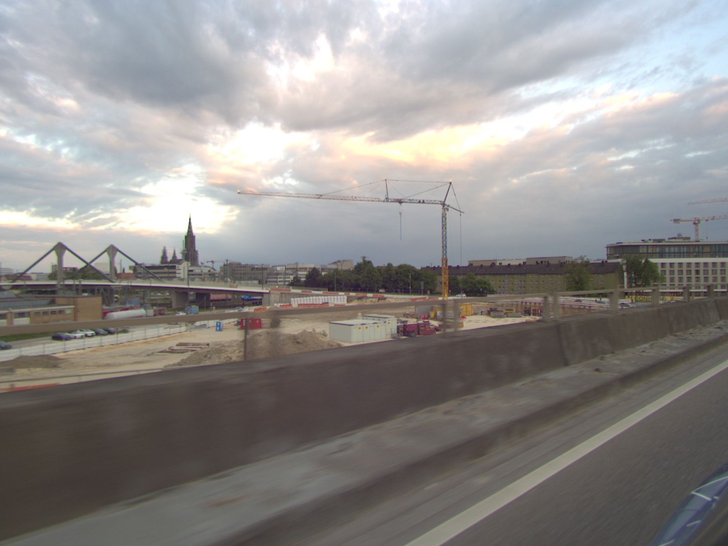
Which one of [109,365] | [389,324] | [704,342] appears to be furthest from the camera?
[389,324]

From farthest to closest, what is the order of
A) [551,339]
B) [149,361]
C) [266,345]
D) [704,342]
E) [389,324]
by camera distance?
[389,324], [149,361], [266,345], [704,342], [551,339]

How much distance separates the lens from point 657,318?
9188 mm

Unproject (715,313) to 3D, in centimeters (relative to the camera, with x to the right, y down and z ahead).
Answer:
(884, 100, 1205)

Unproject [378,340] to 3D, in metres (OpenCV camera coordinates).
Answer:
(2.11, 10.38, 73.22)

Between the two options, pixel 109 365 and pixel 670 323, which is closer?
pixel 670 323

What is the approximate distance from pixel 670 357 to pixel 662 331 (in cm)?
208

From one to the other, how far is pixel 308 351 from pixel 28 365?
130ft

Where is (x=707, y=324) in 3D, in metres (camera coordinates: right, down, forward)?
(7.97, 1.15, 11.12)

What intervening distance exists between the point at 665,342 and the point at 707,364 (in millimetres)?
882

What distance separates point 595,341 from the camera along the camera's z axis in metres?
7.09

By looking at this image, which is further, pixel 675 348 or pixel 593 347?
pixel 675 348

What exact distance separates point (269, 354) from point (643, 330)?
41.5 meters

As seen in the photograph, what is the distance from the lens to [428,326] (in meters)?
80.7

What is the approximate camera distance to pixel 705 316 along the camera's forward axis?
11441 millimetres

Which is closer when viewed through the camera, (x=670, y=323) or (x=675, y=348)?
(x=675, y=348)

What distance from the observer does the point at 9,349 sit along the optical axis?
70.1 meters

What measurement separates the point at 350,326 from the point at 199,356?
28.8m

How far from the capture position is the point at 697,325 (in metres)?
10.7

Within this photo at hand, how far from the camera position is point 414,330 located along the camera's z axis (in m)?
79.4

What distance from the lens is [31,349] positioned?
73.1 metres

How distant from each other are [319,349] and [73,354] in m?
49.9

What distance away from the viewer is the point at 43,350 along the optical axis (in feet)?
232
